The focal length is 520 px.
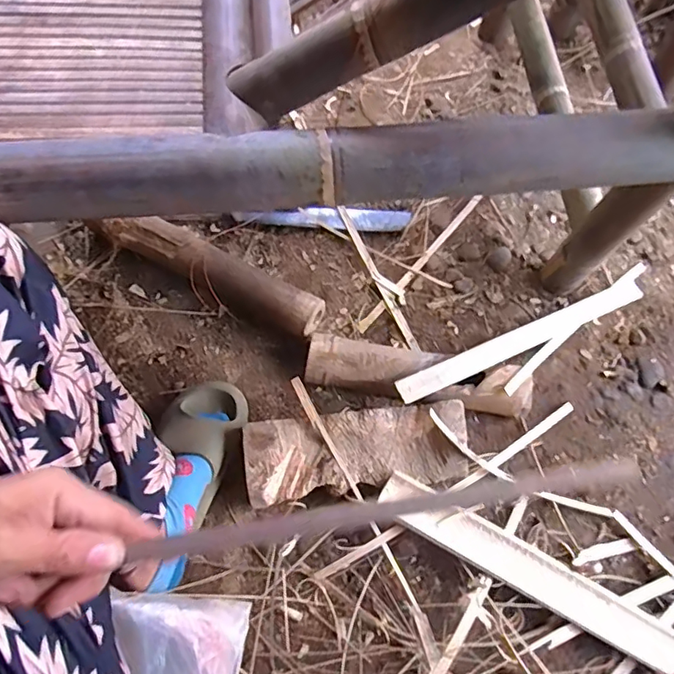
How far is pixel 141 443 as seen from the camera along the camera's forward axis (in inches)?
23.03

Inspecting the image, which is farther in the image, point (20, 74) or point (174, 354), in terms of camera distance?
point (174, 354)

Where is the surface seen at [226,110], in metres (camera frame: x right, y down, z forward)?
(-0.102, -0.210, 0.482)

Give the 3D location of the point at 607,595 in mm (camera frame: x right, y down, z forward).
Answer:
(342, 328, 658)

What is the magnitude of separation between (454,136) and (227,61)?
8.96 inches

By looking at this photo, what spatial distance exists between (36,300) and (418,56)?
80.2 cm

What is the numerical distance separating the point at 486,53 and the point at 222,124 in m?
0.71

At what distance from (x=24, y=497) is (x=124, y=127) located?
35.3 cm

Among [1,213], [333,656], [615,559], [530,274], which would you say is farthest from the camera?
[530,274]

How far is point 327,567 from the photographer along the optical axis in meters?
0.66

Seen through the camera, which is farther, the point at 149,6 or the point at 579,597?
the point at 579,597

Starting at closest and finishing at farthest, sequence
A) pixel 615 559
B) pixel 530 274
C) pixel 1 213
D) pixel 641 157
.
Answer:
1. pixel 1 213
2. pixel 641 157
3. pixel 615 559
4. pixel 530 274

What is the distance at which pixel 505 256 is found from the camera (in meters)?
0.83

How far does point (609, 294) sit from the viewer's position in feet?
2.64

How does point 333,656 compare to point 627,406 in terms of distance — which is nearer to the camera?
point 333,656

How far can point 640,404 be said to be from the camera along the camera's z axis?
2.512ft

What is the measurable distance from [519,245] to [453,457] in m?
0.37

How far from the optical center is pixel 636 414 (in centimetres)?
76.1

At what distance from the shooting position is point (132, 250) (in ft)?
2.57

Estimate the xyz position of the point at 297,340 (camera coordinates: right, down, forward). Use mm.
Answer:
(-58, 5, 750)

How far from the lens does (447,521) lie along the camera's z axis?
65.5 cm

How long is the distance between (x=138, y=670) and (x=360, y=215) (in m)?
0.67

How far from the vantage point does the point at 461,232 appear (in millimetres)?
834
